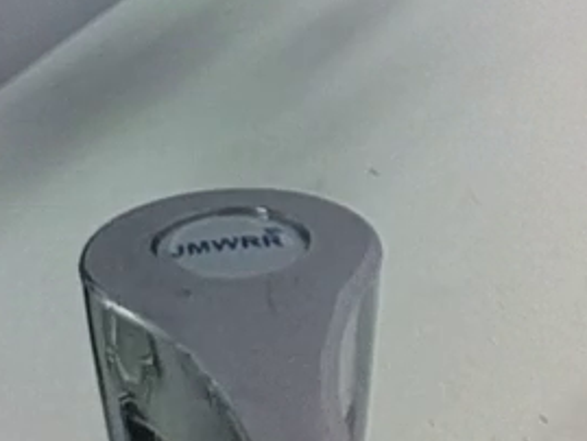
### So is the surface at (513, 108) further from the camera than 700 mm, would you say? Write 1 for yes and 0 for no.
0

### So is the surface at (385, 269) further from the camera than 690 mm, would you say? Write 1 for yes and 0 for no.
0

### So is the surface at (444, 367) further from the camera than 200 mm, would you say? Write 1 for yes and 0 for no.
1

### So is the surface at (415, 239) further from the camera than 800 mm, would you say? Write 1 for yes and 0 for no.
0

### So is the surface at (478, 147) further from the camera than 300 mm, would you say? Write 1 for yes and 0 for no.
1

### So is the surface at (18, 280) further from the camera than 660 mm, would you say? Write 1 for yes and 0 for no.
0

